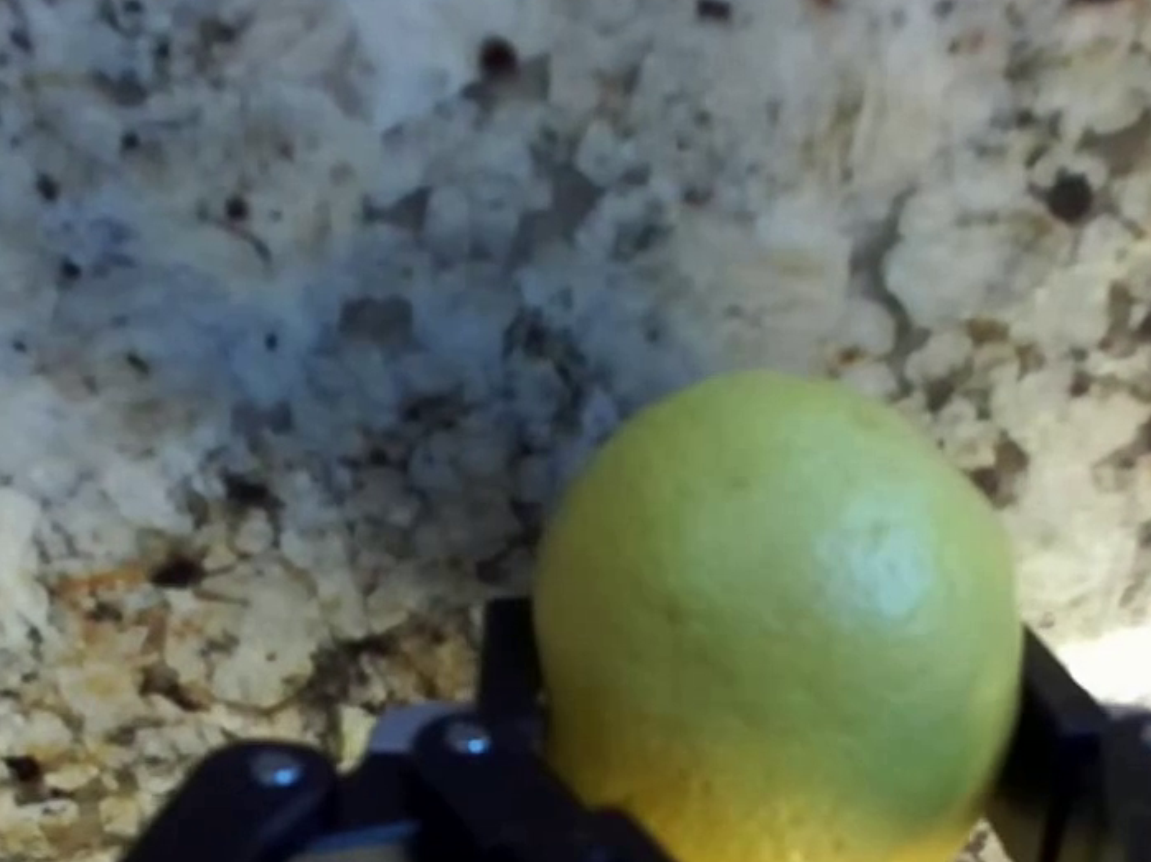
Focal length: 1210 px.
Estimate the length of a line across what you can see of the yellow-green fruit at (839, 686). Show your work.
Actual span ≈ 5.8 cm
Endpoints: (578, 475), (983, 803)
Apparent span = √((983 − 578)² + (803 − 475)²) = 521 px
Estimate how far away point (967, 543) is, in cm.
12.7
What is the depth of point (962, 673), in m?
0.125
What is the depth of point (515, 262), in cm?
16.2
